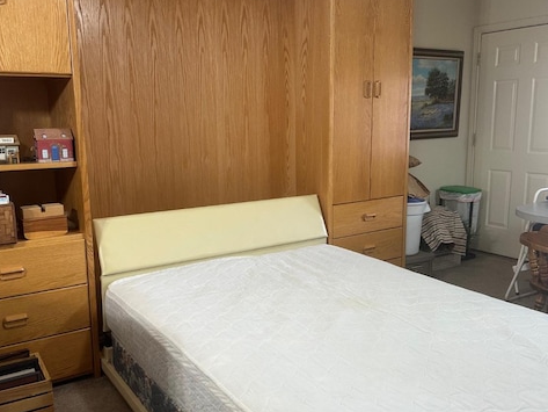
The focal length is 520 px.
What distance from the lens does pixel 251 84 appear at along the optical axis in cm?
327

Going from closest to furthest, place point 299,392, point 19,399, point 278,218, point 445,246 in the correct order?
point 299,392
point 19,399
point 278,218
point 445,246

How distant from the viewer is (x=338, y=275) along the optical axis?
7.82ft

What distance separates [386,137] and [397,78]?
0.39m

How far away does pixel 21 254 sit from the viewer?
7.45 feet

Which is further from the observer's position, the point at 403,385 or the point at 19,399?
the point at 19,399

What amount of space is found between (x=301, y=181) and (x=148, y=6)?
1.38 metres

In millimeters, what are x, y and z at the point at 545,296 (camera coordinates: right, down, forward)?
(1411, 472, 2764)

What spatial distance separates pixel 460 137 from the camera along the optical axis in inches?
191

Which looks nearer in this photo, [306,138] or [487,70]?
[306,138]

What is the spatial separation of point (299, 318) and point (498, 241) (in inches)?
136

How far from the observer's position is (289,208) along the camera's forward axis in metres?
3.09

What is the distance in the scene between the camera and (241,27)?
10.4 ft

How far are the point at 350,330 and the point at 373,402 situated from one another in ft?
1.51

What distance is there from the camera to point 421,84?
4.40m

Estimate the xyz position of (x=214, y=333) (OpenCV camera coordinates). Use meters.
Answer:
(-0.20, 0.43, 1.75)

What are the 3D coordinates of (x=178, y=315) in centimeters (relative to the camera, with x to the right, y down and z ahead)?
(-35, 40, 191)

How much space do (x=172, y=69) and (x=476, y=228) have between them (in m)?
3.26

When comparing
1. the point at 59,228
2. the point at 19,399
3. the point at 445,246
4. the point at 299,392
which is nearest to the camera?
the point at 299,392

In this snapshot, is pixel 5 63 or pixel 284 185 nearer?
pixel 5 63

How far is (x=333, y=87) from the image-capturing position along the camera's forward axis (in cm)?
307

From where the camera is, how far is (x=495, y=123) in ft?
15.5

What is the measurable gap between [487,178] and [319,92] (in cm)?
242
